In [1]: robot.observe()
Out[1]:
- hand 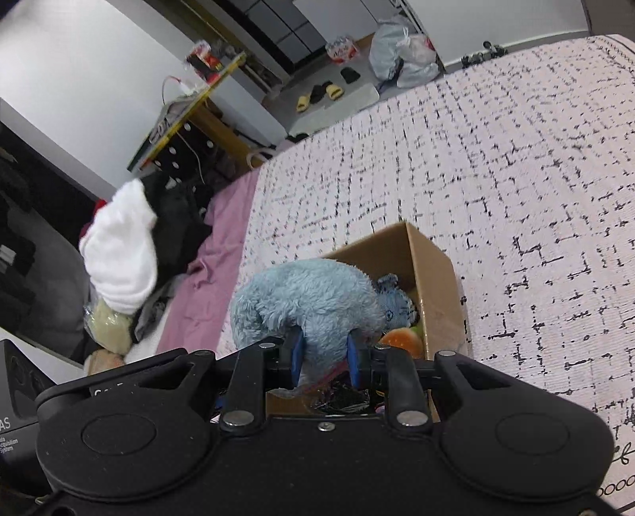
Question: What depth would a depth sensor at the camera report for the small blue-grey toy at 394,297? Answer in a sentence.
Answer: The camera sees the small blue-grey toy at 394,297 at a depth of 0.273 m.

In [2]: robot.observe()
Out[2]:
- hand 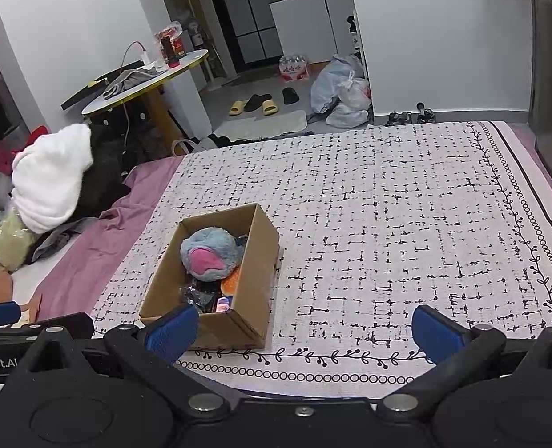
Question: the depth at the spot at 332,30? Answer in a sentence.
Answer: From the lens, the spot at 332,30 is about 2.465 m away.

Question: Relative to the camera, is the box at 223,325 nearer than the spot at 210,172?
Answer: Yes.

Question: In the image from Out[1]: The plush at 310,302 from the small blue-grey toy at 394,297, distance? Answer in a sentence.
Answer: The vector from the plush at 310,302 to the small blue-grey toy at 394,297 has a length of 0.156 m.

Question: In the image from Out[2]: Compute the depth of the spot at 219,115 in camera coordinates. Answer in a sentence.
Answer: Measured from the camera, the spot at 219,115 is 2.529 m away.

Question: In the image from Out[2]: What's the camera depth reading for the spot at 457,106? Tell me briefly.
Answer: The depth of the spot at 457,106 is 1.522 m.

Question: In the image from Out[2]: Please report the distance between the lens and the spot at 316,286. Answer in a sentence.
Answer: The distance between the lens and the spot at 316,286 is 0.484 m.

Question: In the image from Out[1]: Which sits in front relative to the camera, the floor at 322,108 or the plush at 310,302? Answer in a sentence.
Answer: Of the floor at 322,108 and the plush at 310,302, the lower depth value goes to the plush.

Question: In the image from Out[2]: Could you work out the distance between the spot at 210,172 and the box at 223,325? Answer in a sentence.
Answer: The actual distance between the spot at 210,172 and the box at 223,325 is close to 0.576 m.

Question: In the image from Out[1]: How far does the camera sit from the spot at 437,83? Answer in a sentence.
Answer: The camera sees the spot at 437,83 at a depth of 0.459 m.

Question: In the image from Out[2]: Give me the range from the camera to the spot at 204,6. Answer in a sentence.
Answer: In camera coordinates, the spot at 204,6 has a depth of 2.947 m.

